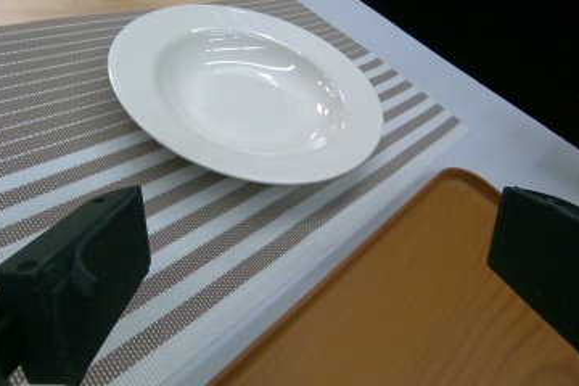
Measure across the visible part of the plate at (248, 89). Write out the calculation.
Physical size ≈ 20.3 cm
Opposite edges: (108, 57), (379, 131)
Size in pixels = √((379 − 108)² + (131 − 57)²) = 281 px
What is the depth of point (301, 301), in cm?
19.1
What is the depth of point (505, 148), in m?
0.381
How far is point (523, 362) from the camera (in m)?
0.218
